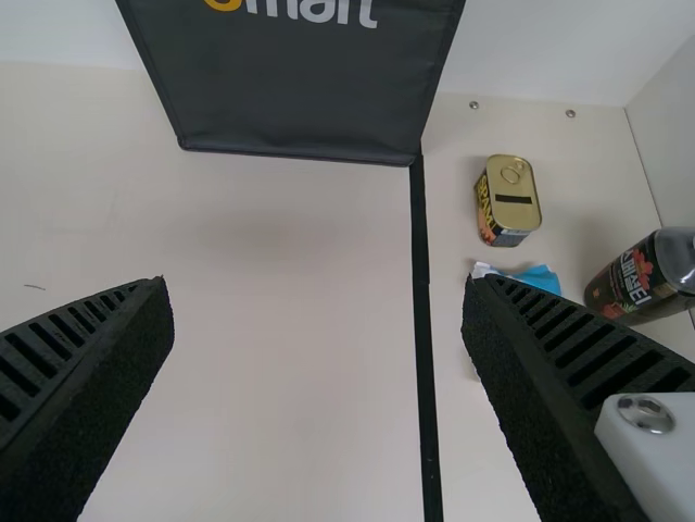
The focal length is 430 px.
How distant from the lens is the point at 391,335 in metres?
0.446

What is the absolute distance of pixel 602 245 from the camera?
51.1 cm

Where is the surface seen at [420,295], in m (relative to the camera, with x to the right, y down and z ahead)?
(0.079, 0.038, 0.467)

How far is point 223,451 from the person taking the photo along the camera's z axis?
1.275ft

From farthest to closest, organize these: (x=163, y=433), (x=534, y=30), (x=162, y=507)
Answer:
(x=534, y=30) > (x=163, y=433) > (x=162, y=507)

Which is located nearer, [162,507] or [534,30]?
[162,507]

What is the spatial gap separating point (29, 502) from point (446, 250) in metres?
0.461

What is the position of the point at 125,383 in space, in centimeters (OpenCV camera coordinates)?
(-4.7, 2.6, 8.9)

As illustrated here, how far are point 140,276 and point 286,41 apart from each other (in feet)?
0.925

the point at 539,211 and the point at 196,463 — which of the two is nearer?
the point at 196,463

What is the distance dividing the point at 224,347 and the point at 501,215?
0.323 m

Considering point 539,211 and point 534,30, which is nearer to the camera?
point 539,211

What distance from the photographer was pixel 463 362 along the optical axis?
0.439 metres

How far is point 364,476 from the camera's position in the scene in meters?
0.389

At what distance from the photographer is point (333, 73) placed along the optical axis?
42.1 cm

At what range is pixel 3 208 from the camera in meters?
0.477

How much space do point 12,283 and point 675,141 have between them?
77.9 cm

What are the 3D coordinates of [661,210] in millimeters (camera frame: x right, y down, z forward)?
(396, -63, 534)

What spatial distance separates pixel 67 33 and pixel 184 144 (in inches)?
8.31

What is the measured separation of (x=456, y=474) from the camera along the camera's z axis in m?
0.395

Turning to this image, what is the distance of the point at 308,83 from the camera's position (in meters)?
0.433

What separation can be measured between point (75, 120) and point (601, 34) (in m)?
0.662

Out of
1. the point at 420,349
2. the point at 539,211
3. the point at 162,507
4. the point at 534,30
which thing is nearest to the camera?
the point at 162,507
